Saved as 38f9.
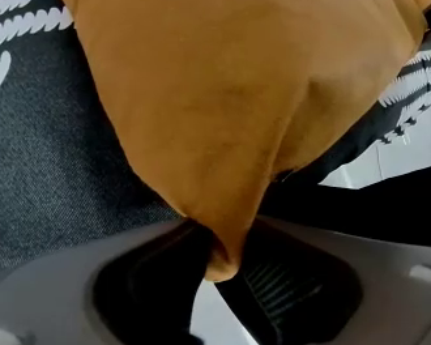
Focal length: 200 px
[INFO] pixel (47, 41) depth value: 0.155 m
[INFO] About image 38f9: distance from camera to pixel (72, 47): 0.161 m
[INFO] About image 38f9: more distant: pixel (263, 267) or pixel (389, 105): pixel (389, 105)
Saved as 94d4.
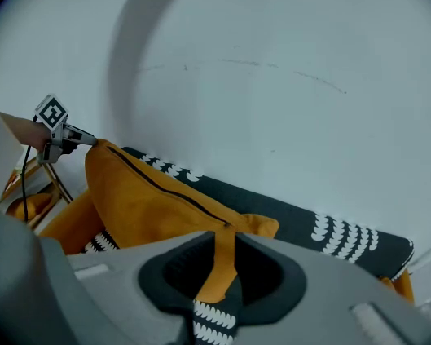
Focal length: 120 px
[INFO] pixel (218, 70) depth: 0.210 m
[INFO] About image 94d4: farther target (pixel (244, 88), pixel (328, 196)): pixel (328, 196)
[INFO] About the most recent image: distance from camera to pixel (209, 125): 0.287 m
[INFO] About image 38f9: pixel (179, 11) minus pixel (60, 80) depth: -0.060 m
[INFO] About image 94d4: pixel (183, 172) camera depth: 0.378 m
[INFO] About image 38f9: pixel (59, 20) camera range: 0.157 m
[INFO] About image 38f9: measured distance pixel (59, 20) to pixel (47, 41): 0.033 m
